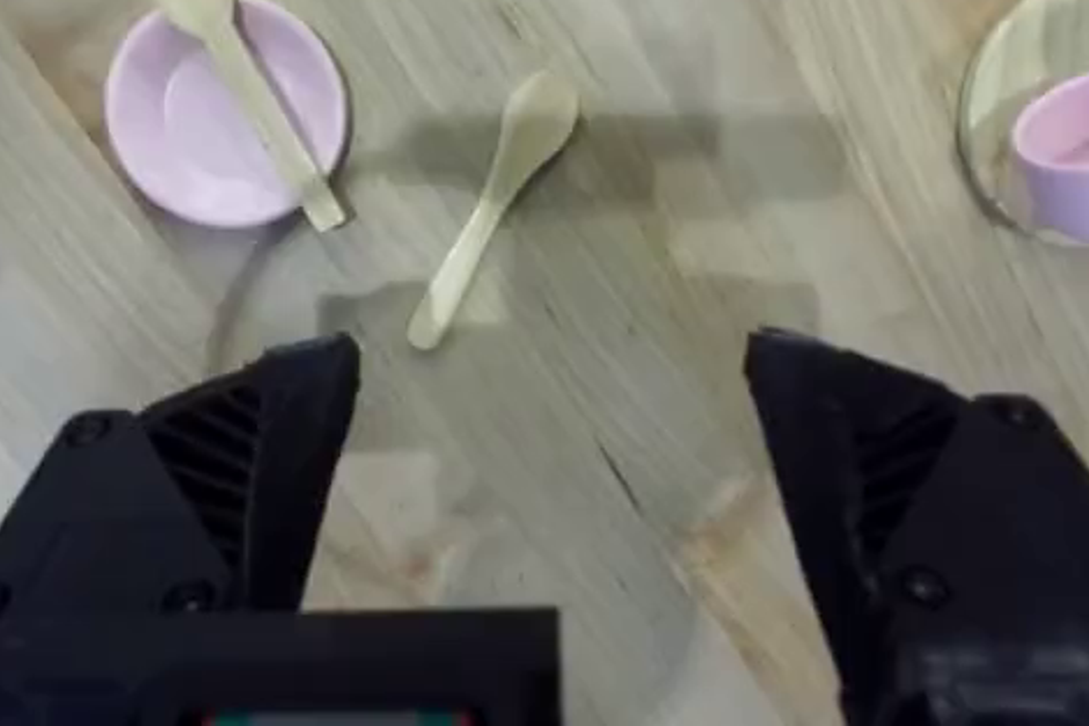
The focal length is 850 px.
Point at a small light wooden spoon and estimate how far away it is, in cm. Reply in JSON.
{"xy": [543, 110], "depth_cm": 30.3}
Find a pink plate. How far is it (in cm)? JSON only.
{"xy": [193, 154], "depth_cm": 29.4}
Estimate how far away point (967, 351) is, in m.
0.33
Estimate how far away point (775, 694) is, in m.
0.35
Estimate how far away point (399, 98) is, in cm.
30.3
